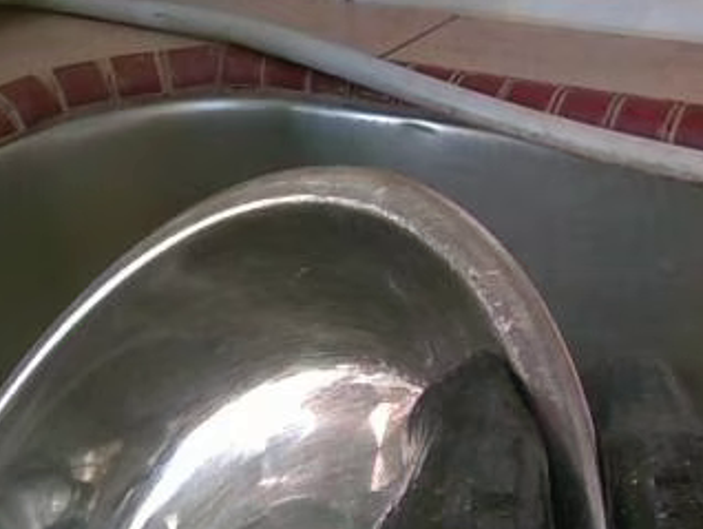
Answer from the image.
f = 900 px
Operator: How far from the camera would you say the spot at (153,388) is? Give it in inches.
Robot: ~7 inches
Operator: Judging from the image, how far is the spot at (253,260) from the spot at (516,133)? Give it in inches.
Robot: ~6 inches
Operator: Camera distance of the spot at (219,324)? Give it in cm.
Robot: ~17 centimetres
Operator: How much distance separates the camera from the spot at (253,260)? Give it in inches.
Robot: ~6 inches
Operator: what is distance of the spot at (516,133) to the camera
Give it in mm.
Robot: ~279 millimetres
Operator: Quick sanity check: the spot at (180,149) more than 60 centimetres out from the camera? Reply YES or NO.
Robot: NO
